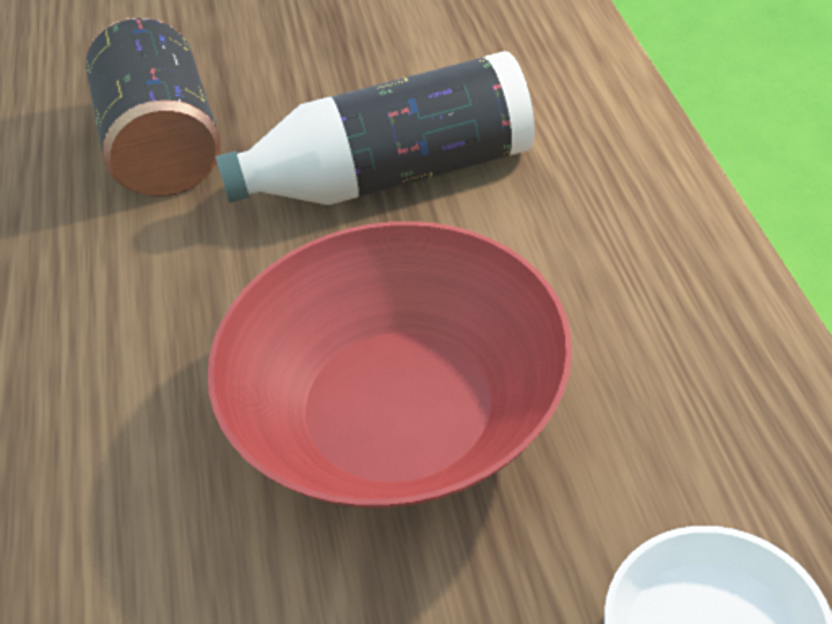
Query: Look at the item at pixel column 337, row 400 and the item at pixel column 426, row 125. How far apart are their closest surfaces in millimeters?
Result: Approximately 63 millimeters.
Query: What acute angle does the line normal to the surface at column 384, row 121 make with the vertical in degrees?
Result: Approximately 35°.
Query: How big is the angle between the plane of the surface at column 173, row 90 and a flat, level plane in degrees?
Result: Approximately 29°.
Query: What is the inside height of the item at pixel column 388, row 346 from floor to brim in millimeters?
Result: Approximately 46 millimeters.
